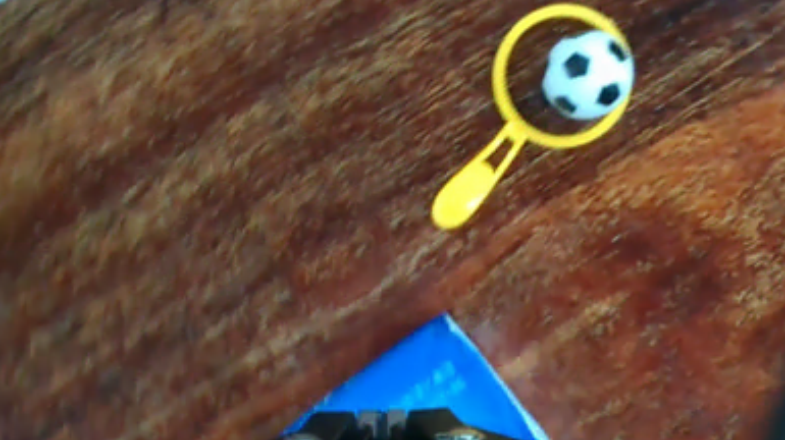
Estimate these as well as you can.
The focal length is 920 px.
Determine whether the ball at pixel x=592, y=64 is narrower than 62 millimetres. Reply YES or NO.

YES

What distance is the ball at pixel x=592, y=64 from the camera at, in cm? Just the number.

36.3

